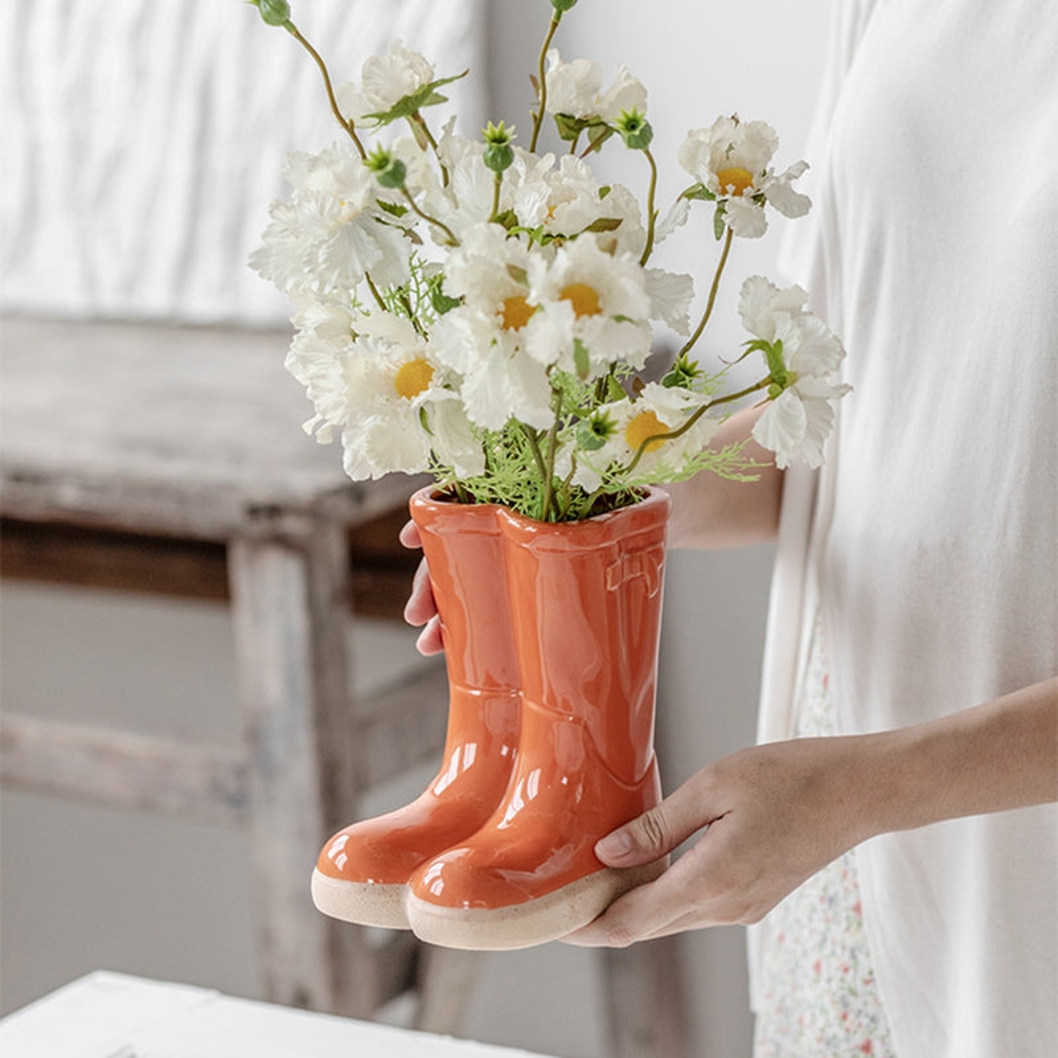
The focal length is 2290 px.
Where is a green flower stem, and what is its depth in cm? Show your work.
Pixel: (693, 421)
Edges: (618, 471), (770, 376)
Size in pixels = sqrt((770 - 618)**2 + (471 - 376)**2) = 179 px
Physical size ~ 7.5 cm
Distance = focal length * physical size / size in pixels = 2290 * 7.5 / 179 = 95.9 cm
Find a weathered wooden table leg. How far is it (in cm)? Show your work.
Pixel: (296, 759)
Edges: (288, 537), (316, 1009)
Size in pixels = sqrt((316 - 288)**2 + (1009 - 537)**2) = 473 px
Physical size ~ 35.9 cm
Distance = focal length * physical size / size in pixels = 2290 * 35.9 / 473 = 173.8 cm
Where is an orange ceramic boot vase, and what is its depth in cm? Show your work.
Pixel: (562, 735)
Edges: (507, 946), (653, 489)
Size in pixels = sqrt((653 - 507)**2 + (946 - 489)**2) = 480 px
Physical size ~ 21.7 cm
Distance = focal length * physical size / size in pixels = 2290 * 21.7 / 480 = 103.5 cm
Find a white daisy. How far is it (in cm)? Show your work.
Pixel: (794, 372)
Edges: (766, 279), (810, 466)
Size in pixels = sqrt((810 - 766)**2 + (466 - 279)**2) = 192 px
Physical size ~ 8.1 cm
Distance = focal length * physical size / size in pixels = 2290 * 8.1 / 192 = 96.6 cm
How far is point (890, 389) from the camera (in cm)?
122.4
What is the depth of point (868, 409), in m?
1.24
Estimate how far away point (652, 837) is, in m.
1.04
